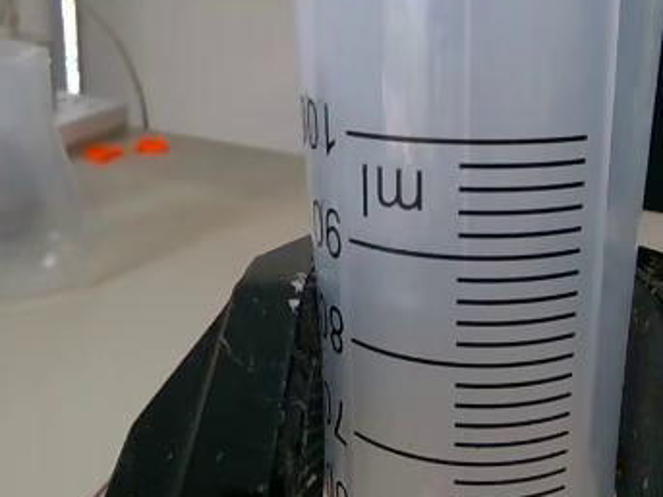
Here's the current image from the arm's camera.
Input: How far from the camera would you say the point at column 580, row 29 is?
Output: around 64 millimetres
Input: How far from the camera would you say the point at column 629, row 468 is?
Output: around 81 millimetres
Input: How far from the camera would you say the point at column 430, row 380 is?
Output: around 75 millimetres
